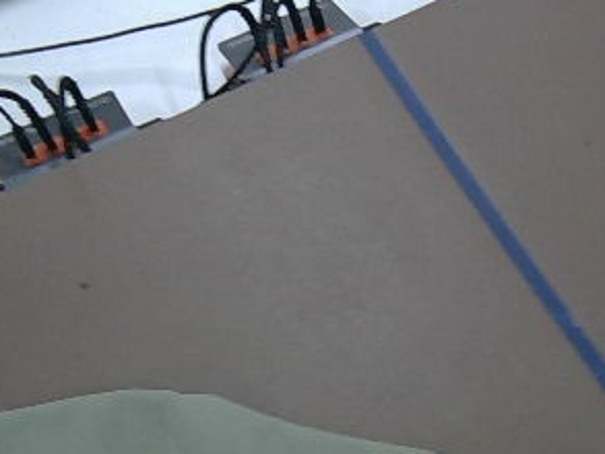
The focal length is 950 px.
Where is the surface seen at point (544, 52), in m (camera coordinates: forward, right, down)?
(0.583, 0.147, -0.106)

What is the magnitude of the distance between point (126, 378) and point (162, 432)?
0.036 m

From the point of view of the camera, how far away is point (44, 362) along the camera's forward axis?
0.504 metres

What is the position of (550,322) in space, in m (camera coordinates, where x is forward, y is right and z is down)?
(0.491, 0.130, 0.050)

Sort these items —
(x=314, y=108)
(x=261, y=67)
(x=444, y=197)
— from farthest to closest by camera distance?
1. (x=261, y=67)
2. (x=314, y=108)
3. (x=444, y=197)

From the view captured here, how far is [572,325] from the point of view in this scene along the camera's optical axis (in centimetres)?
48.9

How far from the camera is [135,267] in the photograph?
0.529 m

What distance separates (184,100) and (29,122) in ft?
0.360

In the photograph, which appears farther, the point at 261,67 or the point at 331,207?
the point at 261,67

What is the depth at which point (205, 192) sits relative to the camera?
0.550m

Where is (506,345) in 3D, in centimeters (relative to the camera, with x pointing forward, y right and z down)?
(48.6, 10.6, 6.1)

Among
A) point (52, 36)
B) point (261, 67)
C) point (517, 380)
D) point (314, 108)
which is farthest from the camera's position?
point (52, 36)

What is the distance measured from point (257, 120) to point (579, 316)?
21.9cm

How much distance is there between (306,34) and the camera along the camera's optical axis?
0.701 meters

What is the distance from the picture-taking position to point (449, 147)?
0.553 meters

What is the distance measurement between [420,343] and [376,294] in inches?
1.46

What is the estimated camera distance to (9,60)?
747mm

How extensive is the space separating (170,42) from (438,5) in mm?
228

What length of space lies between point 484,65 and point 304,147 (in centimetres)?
12.2

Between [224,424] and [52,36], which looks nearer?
[224,424]

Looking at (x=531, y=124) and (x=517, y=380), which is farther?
(x=531, y=124)

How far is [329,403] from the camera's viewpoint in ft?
1.571

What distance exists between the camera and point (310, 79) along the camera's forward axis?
1.920ft
